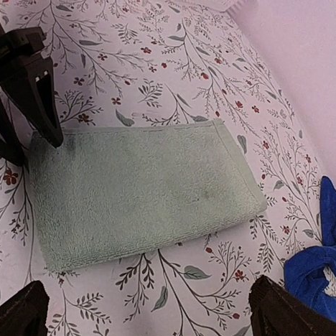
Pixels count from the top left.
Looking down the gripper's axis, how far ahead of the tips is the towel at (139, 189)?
14.3 cm
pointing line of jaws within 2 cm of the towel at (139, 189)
No
